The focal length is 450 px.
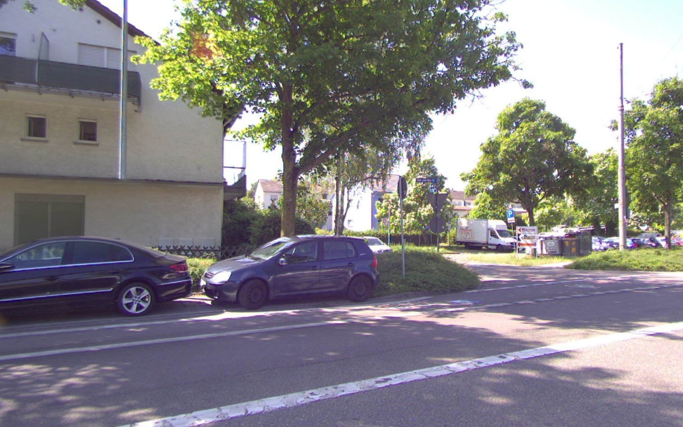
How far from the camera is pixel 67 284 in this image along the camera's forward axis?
307 inches

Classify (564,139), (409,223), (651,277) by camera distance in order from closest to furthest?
(651,277) < (564,139) < (409,223)

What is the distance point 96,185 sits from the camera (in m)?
16.9

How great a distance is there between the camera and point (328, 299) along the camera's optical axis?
33.8 feet

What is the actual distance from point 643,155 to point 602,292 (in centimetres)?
1543

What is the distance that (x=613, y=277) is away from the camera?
14.3 m

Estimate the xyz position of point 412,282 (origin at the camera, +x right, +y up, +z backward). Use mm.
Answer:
(1893, -1751, -11852)

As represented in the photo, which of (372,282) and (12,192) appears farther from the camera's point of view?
(12,192)

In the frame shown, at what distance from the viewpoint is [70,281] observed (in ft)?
25.8

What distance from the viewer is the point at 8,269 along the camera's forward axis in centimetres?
754

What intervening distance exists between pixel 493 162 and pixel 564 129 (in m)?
4.88

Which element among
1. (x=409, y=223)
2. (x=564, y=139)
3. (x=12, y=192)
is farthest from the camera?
(x=409, y=223)

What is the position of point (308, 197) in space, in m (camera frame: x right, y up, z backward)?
(-1.84, 0.83, -25.02)

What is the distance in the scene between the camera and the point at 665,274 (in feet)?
50.3

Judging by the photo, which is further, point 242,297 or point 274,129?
point 274,129

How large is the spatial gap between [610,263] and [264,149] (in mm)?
16404

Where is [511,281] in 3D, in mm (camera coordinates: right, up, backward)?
(5335, -2047, -13931)

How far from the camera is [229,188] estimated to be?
19.7 m

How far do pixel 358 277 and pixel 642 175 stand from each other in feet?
61.5

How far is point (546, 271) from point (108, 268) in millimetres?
14774

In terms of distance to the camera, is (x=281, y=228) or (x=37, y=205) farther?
(x=37, y=205)

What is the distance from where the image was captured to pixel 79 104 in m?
16.8

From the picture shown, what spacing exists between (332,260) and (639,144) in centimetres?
2002
